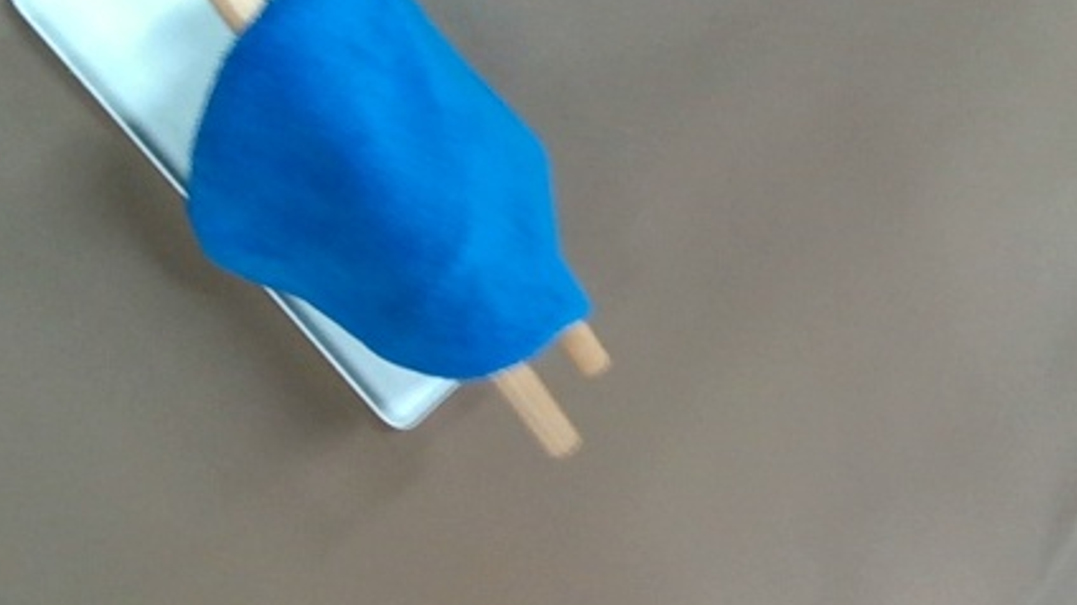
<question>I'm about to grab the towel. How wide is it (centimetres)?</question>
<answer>Best guess: 14 centimeters.</answer>
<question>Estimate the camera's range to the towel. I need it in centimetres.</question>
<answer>I'd estimate 32 centimeters.</answer>
